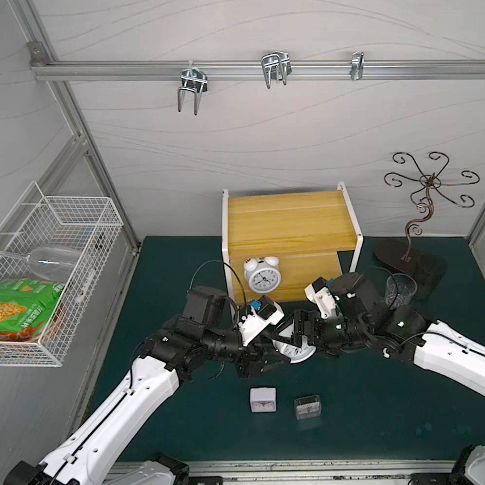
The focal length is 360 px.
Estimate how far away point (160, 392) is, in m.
0.50
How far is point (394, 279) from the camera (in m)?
1.04
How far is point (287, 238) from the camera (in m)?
0.78
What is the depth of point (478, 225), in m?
1.20
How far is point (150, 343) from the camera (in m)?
0.55
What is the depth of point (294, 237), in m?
0.79
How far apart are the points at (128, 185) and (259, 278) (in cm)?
55.0
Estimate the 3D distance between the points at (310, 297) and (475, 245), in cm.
84.1
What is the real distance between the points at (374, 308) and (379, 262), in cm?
62.6
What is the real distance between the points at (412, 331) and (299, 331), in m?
0.20
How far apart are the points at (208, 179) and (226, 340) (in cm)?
61.0
